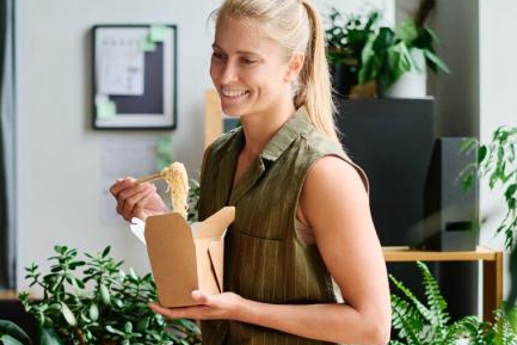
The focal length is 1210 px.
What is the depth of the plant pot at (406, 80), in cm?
393.4
